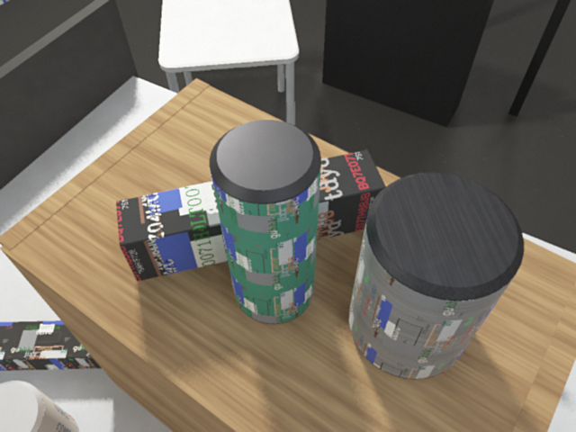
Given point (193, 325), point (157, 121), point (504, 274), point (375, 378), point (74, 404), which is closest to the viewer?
point (504, 274)

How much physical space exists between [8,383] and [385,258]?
441 mm

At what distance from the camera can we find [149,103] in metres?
0.908

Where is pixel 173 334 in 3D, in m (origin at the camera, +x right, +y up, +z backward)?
(-0.074, -0.076, -0.330)

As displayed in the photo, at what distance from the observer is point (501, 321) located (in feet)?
1.089

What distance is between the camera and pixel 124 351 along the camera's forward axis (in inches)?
13.66

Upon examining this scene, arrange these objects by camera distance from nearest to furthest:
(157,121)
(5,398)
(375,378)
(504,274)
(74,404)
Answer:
(504,274) → (375,378) → (157,121) → (5,398) → (74,404)

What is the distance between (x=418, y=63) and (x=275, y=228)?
6.002 feet

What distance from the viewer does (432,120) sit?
81.31 inches

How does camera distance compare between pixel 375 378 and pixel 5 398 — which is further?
pixel 5 398

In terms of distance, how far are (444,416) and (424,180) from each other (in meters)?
0.141

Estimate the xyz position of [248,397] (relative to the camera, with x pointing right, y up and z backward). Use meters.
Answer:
(-0.023, -0.108, -0.305)

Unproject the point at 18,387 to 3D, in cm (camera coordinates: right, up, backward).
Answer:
(-26.3, -16.7, -50.2)

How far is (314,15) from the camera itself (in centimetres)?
253.5

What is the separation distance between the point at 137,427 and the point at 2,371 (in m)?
0.187

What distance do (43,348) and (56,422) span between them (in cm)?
11.4

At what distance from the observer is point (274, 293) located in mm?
296

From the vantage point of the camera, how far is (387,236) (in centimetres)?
24.0

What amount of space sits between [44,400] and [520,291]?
1.458ft

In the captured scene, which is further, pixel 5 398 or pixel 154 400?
pixel 5 398

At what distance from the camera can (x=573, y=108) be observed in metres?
2.116

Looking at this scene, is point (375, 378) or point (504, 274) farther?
point (375, 378)

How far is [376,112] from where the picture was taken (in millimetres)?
2118
